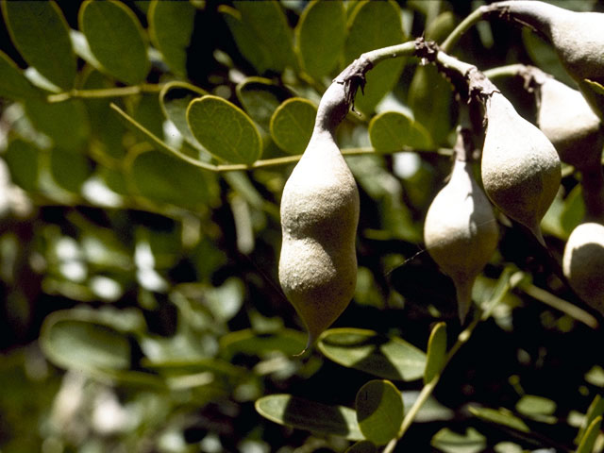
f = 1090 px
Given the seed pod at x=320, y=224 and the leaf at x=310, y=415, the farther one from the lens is the leaf.
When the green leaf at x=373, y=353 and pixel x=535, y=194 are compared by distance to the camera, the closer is pixel x=535, y=194.
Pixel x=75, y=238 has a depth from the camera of 38.4 cm.
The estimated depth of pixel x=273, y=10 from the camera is 28.8 cm.
